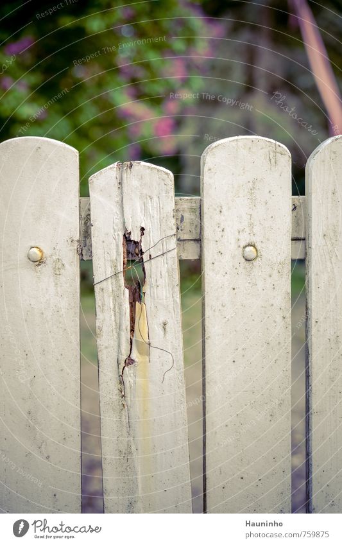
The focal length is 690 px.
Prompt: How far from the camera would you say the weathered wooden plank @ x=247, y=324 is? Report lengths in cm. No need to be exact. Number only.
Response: 71

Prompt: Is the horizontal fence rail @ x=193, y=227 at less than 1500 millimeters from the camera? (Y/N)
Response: Y

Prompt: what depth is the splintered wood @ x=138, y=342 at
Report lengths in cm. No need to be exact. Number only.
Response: 70

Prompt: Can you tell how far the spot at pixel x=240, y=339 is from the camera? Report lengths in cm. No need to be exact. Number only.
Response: 71

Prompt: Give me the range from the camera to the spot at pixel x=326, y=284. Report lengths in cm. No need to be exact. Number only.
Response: 71

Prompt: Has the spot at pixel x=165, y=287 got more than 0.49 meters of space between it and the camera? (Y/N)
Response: Y

